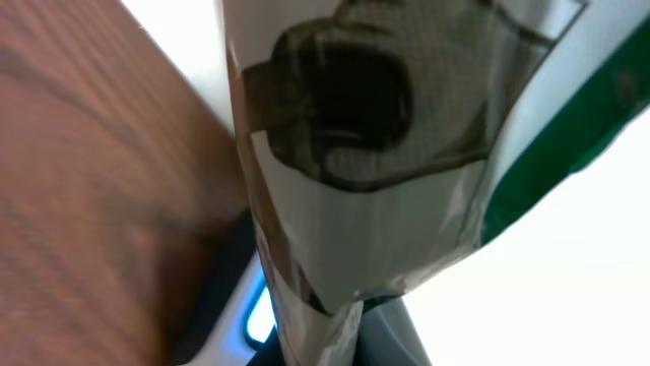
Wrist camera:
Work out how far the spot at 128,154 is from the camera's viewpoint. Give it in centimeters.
Estimated at 20.6 cm.

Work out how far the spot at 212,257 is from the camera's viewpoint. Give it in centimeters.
Its depth is about 23.0 cm.

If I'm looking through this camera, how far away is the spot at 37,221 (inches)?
6.6 in.

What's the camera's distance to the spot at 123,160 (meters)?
Around 0.203 m.

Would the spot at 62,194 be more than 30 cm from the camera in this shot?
no

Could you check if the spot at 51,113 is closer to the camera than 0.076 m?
no

